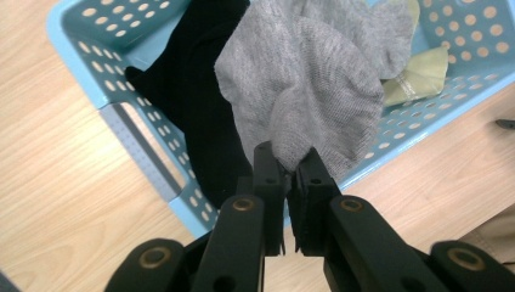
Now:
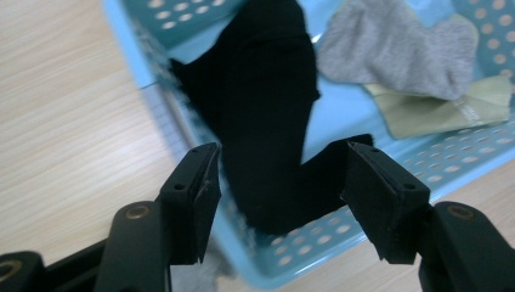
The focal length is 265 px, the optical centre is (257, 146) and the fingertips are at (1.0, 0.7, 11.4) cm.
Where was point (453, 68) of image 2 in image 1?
[391, 48]
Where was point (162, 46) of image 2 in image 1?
[118, 55]
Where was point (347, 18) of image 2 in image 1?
[292, 5]
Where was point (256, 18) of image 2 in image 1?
[204, 15]
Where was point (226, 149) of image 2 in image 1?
[189, 142]
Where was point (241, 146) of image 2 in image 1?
[203, 138]
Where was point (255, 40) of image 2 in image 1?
[205, 38]
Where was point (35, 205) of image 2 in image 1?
[35, 205]
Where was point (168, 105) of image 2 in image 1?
[125, 121]
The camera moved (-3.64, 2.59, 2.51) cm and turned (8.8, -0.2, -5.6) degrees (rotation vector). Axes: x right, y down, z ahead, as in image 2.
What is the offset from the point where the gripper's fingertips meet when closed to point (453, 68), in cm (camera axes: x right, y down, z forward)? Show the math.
In image 1: (391, 48)
Lens distortion: small
Corrected for the turn = (391, 48) rotated by (-8.8, 0.2, 5.6) degrees = (394, 105)
Disparity in x = 394 − 453 = -59 px
Pixels from centre = 394 − 257 = 137 px
Depth = (focal length × move right − pixels from centre × move ahead) / disparity = (265 × (-3.64) − 137 × 2.51) / (-59) = (-964.6 − 343.87) / (-59) = -1308.47 / (-59) = 22.2 cm
Right of the camera ≈ 16.6 cm
Down from the camera ≈ -6.6 cm
Offset = (right, down, depth) − fingertips = (16.6, -6.6, 22.2) − (1.0, 0.7, 11.4) = (15.6, -7.3, 10.8) cm
Would closing now pinch that exact spot? no
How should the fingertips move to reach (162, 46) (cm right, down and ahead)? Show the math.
In image 1: (118, 55)
Lens distortion: small
Corrected for the turn = (118, 55) rotated by (-8.8, 0.2, 5.6) degrees = (132, 86)
Disparity in y = 86 − 46 = 40 px
Pixels from centre = 86 − 146 = -60 px
Depth = (focal length × move down − pixels from centre × move ahead) / disparity = (265 × 2.59 − (-60) × 2.51) / 40 = (686.35 − (-150.6)) / 40 = 836.95 / 40 = 20.9 cm
Right of the camera = (x − centre x) × depth / focal length = (162 − 257) × 20.9 / 265 = -7.5 cm
Down from the camera = (y − centre y) × depth / focal length = (46 − 146) × 20.9 / 265 = -7.9 cm
Offset = (right, down, depth) − fingertips = (-7.5, -7.9, 20.9) − (1.0, 0.7, 11.4) = (-8.5, -8.6, 9.5) cm
Would closing now pinch that exact spot? no
